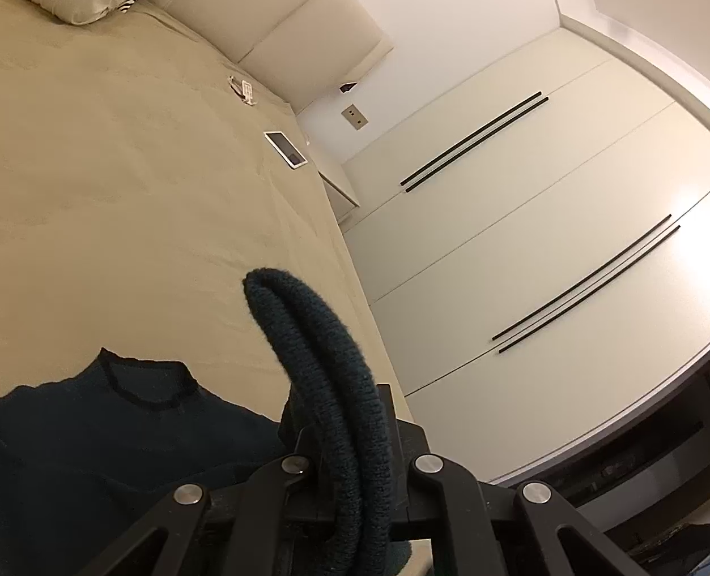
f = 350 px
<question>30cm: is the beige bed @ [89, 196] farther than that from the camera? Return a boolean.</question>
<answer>True</answer>
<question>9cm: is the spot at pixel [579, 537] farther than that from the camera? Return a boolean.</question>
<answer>False</answer>
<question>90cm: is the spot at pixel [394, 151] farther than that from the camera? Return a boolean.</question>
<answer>True</answer>
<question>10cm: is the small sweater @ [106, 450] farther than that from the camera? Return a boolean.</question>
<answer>True</answer>
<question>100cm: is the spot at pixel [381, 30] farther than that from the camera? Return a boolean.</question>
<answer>True</answer>
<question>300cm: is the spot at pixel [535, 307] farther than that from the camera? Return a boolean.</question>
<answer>False</answer>
